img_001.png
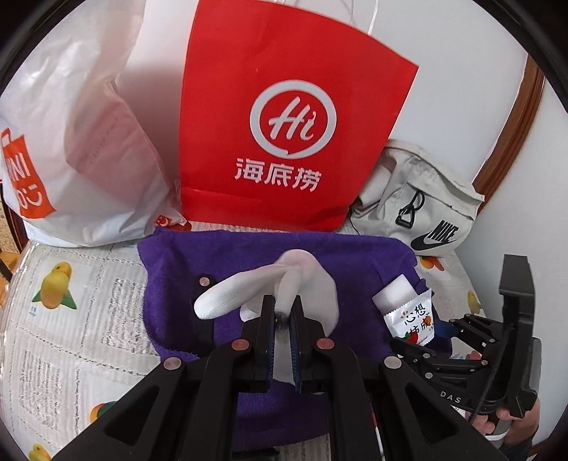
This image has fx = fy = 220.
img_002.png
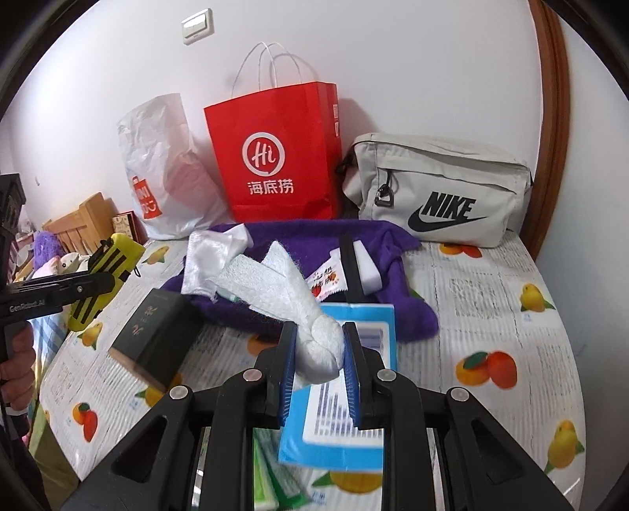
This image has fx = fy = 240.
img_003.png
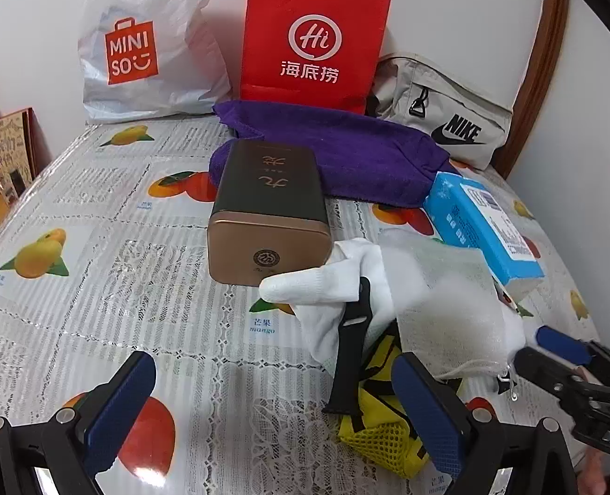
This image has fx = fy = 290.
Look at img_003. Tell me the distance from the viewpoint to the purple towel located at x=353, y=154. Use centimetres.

40.6

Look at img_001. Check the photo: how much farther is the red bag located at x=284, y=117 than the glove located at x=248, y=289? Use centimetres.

6.0

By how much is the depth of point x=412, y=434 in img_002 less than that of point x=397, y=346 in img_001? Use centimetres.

13.7

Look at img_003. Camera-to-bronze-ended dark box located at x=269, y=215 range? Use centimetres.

18.0

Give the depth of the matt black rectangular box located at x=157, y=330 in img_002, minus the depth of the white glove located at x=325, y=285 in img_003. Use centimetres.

6.0

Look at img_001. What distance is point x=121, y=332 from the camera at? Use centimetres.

15.9

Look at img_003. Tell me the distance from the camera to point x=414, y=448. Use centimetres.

13.1

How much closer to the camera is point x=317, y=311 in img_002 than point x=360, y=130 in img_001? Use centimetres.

8.0

